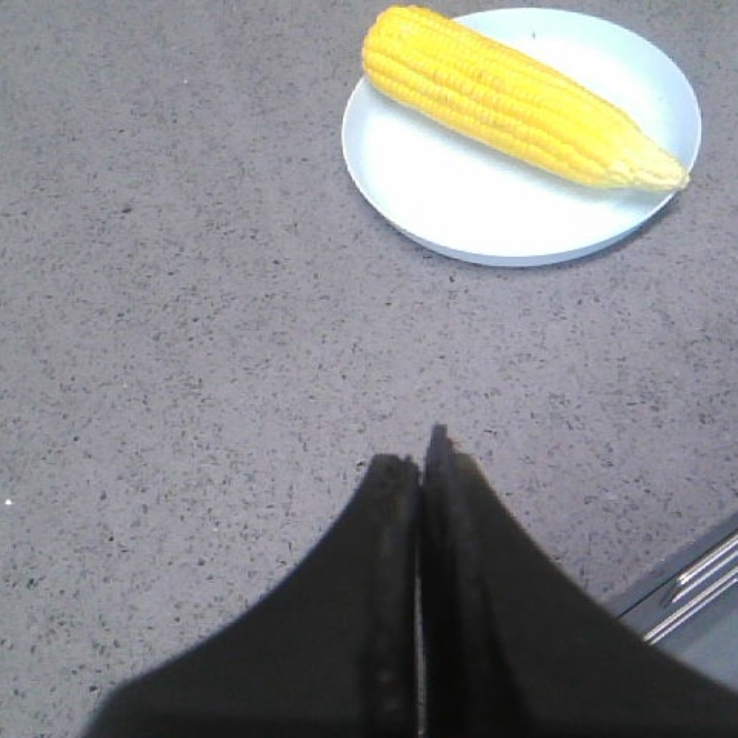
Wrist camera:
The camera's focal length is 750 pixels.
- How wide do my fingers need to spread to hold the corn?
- About 4.4 cm
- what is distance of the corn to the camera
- About 36.2 cm
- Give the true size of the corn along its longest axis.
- About 17.6 cm
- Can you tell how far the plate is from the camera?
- About 38.2 cm
